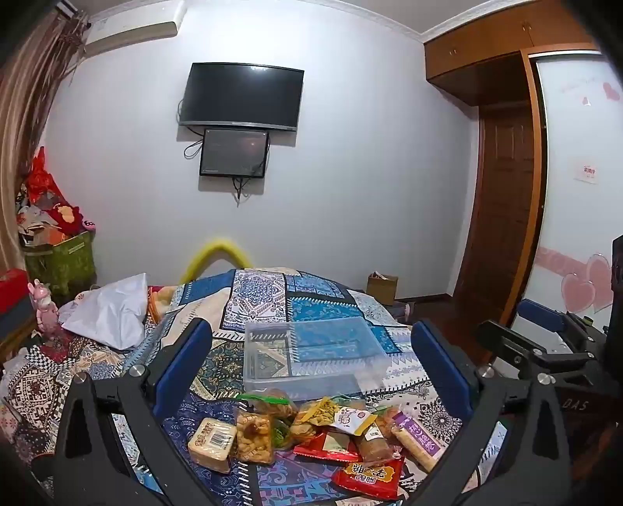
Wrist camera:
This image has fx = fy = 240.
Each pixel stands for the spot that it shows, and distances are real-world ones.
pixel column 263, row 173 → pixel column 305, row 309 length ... 3.1 feet.
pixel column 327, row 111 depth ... 4.5 feet.
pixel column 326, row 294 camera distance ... 2.5 feet.
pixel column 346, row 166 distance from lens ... 5.0 feet.
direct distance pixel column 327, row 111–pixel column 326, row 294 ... 4.0 feet.
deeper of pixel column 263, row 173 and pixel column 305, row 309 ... Pixel column 263, row 173.
